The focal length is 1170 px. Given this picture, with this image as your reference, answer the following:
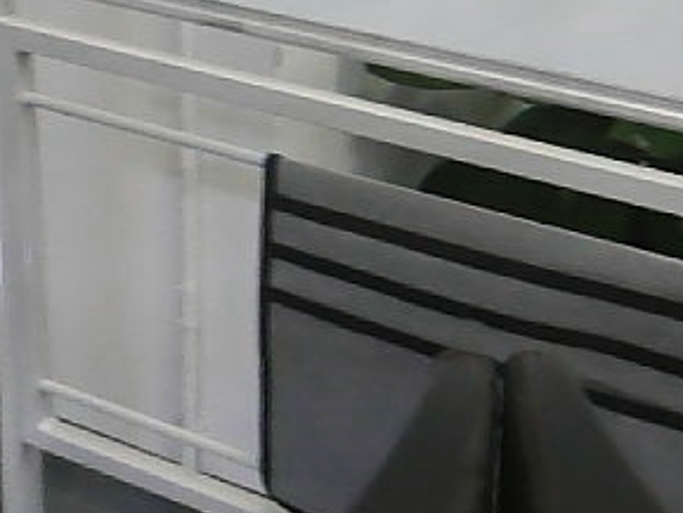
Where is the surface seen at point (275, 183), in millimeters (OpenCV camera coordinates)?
(-49, -55, 887)

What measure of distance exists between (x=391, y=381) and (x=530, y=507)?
2.616ft

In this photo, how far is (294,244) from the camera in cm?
89.1

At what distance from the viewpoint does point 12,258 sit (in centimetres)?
104.2

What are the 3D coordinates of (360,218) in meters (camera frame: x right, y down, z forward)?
(0.013, -0.027, 0.851)

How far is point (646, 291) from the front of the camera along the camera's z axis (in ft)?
2.46

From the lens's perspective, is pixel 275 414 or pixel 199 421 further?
pixel 199 421

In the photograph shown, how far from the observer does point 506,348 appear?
2.673 feet

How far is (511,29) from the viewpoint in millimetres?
744

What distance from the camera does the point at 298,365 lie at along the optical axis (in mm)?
928

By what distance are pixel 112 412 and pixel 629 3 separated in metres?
0.67

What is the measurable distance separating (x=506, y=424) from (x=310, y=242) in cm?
78.3

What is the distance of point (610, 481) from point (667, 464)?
72.8cm

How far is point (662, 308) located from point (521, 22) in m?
0.21

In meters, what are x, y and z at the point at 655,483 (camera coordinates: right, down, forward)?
(0.211, 0.153, 0.789)

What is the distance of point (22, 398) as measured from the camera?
111.7cm

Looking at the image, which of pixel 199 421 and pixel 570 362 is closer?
pixel 570 362

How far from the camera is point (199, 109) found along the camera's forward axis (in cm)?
128.7

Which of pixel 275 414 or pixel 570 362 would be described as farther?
pixel 275 414

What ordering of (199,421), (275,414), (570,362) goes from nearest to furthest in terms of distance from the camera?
(570,362), (275,414), (199,421)

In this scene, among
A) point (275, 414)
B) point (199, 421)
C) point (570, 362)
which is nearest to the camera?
point (570, 362)

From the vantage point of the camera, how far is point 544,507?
0.09m

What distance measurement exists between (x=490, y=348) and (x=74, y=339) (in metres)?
0.90
